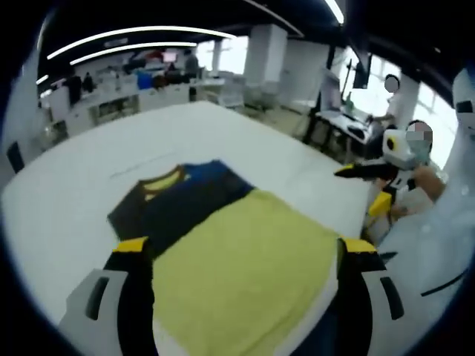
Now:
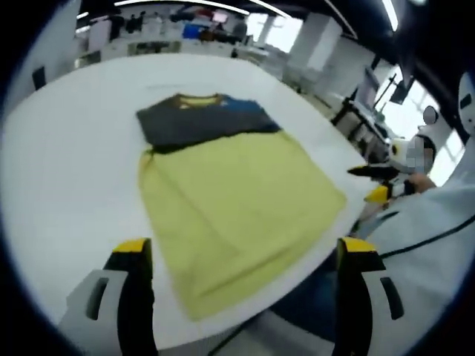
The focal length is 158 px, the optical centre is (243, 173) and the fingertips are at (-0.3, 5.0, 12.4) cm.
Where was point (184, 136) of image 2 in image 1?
[158, 238]
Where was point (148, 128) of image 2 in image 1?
[122, 235]
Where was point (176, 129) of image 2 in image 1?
[148, 230]
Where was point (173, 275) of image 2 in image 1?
out of view
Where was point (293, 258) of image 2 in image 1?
[298, 317]
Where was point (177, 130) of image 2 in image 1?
[150, 232]
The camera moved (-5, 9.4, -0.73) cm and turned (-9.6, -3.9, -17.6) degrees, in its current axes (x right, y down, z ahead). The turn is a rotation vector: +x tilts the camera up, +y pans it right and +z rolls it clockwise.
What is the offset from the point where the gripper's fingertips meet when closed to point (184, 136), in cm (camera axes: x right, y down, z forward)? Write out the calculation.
Match in image 1: (158, 238)
Lens distortion: too large to triangulate
Depth by eye ≈ 26.9 cm
Right of the camera ≈ -10.8 cm
Down from the camera ≈ -6.9 cm
From the fingertips = (right, down, depth) - fingertips = (-10.8, -6.9, 26.9) - (-0.3, 5.0, 12.4) = (-10.5, -11.9, 14.5) cm
Is that point where the fingertips would close? no
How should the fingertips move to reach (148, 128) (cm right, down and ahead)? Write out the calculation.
Match in image 1: (122, 235)
Lens distortion: too large to triangulate
Depth by eye ≈ 24.9 cm
Right of the camera ≈ -17.9 cm
Down from the camera ≈ -8.5 cm
From the fingertips = (right, down, depth) - fingertips = (-17.9, -8.5, 24.9) - (-0.3, 5.0, 12.4) = (-17.6, -13.5, 12.5) cm
Is that point where the fingertips would close? no
